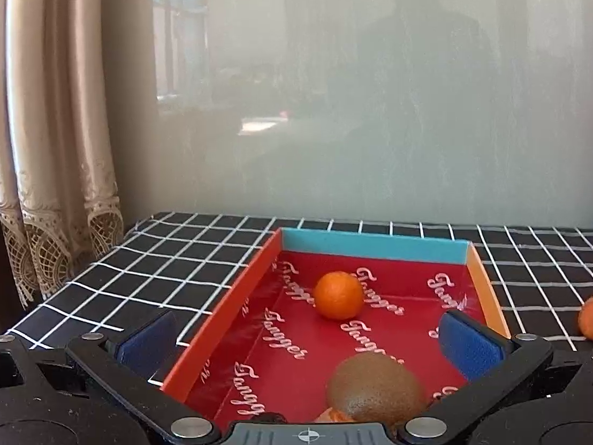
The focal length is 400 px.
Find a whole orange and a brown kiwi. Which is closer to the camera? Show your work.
Whole orange: pixel (337, 294), depth ≈ 30.3 cm
Brown kiwi: pixel (370, 388), depth ≈ 18.5 cm
Depths: 18.5 < 30.3
Closer: brown kiwi
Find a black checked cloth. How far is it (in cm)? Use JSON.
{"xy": [180, 262], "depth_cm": 42.1}
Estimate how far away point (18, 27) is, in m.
0.411
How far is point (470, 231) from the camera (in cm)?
49.1
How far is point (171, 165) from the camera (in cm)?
61.4
